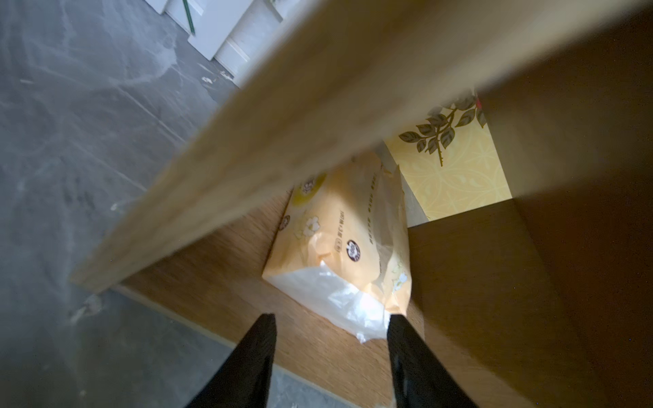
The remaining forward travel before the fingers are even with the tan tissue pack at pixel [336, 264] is 29 mm.
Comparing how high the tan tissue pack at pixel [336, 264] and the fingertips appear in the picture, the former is higher.
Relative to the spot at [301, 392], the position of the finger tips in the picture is higher.
